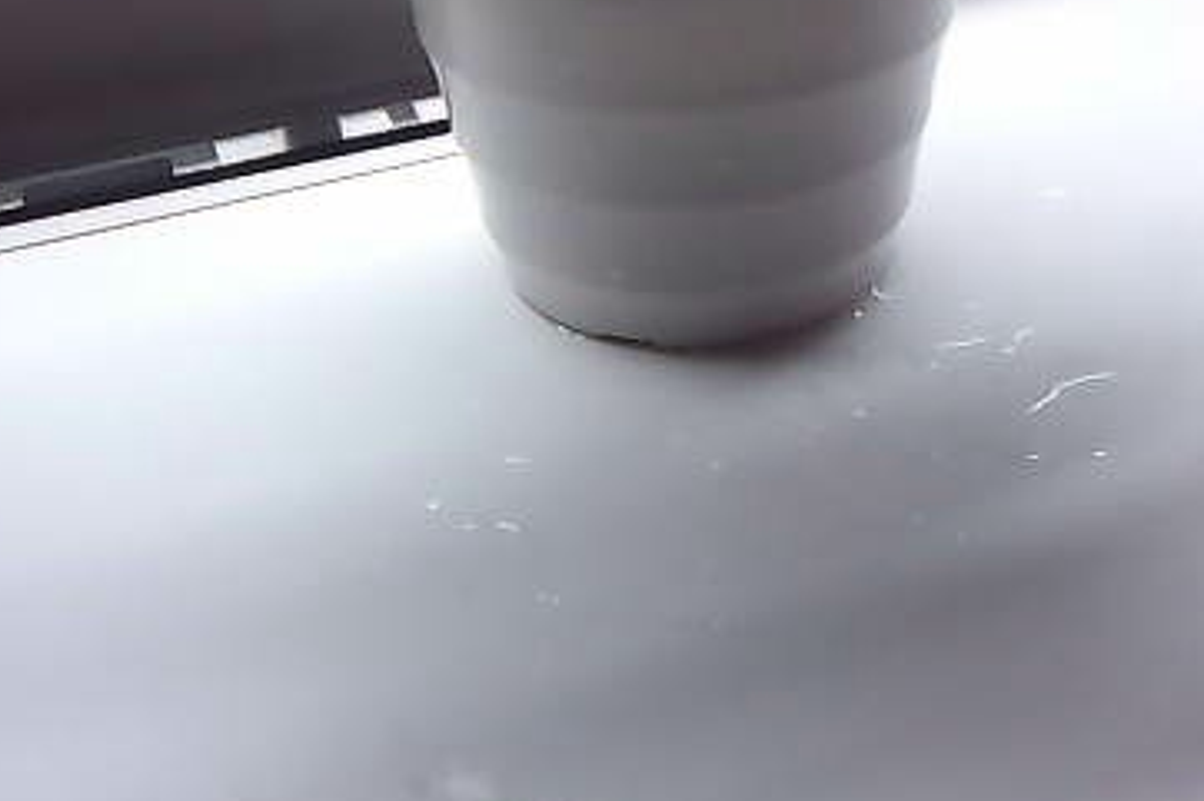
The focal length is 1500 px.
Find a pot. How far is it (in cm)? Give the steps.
Location: (686, 134)
Opposite edges: (453, 120), (933, 72)
Size in the image = √((933 - 453)² + (120 - 72)²) = 482 px
Actual size ≈ 11.9 cm
Distance = focal length · actual size / size in the image = 1500 · 11.9 / 482 = 37.0 cm
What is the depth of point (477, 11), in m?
0.345
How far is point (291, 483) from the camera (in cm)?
35.2
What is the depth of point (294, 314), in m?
0.417
